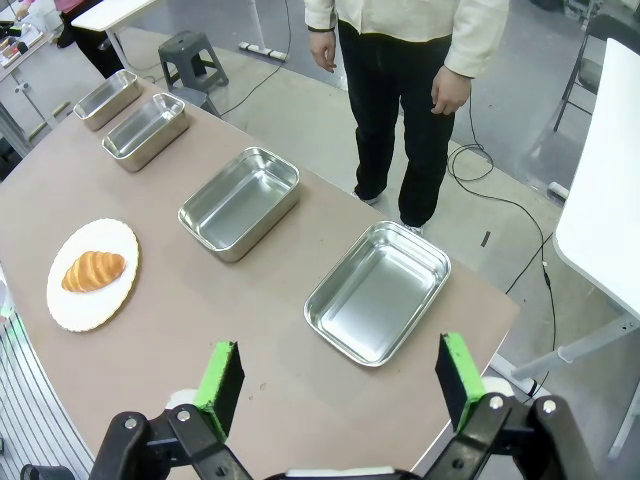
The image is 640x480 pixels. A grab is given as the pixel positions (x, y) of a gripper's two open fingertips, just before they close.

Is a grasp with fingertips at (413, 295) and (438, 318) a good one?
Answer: Yes

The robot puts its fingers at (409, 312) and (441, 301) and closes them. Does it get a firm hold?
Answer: No

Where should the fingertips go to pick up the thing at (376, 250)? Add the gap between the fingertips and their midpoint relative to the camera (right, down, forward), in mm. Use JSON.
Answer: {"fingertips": [[331, 257], [361, 279]], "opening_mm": 54, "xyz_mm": [36, 29, 498]}

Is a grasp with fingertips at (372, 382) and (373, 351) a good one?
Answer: Yes

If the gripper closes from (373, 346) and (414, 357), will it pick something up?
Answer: Yes

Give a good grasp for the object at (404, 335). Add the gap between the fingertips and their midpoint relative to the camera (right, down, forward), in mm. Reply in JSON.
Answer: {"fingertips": [[376, 344], [377, 387]], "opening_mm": 57, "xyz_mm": [71, 149, 436]}

